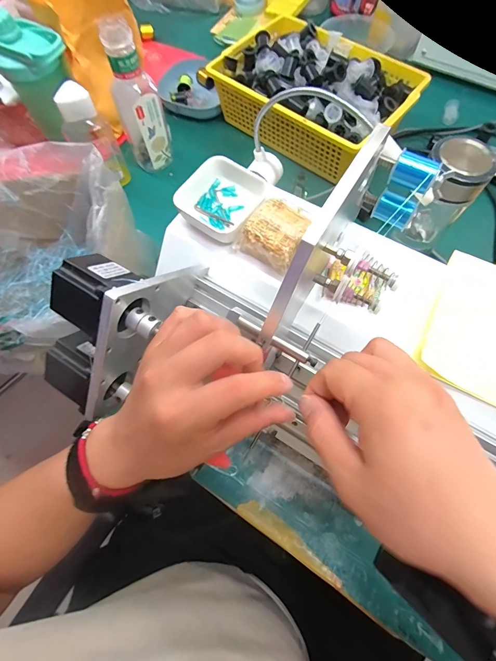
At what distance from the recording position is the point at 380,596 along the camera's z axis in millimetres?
350

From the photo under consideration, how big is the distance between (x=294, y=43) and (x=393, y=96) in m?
0.193

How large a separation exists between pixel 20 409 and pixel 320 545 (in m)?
1.263

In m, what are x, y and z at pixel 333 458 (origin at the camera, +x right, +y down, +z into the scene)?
(0.048, 0.072, 0.188)

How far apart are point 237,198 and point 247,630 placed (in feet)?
1.505

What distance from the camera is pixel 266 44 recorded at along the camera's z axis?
1.840 ft

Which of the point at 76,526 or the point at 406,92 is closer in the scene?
the point at 76,526

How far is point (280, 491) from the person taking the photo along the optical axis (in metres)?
0.391

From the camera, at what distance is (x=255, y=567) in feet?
1.851

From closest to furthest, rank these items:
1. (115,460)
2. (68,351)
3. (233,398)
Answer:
(233,398), (115,460), (68,351)

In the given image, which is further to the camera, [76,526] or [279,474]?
[279,474]

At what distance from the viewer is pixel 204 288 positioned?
35.9 centimetres

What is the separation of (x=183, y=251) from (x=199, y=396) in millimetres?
205

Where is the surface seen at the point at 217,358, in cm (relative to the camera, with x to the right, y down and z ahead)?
(-1.9, 1.7, 20.8)

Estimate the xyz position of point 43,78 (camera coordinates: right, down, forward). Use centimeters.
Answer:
(-29.9, -36.9, 49.1)

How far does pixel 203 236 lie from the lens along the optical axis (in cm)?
36.1

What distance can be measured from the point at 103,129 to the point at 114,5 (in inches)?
7.78

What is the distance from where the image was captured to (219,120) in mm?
632

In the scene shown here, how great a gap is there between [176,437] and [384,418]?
118 millimetres

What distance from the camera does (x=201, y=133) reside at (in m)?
0.635

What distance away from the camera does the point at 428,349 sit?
0.315 meters

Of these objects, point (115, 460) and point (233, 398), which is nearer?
point (233, 398)

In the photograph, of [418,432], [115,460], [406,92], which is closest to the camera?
[418,432]
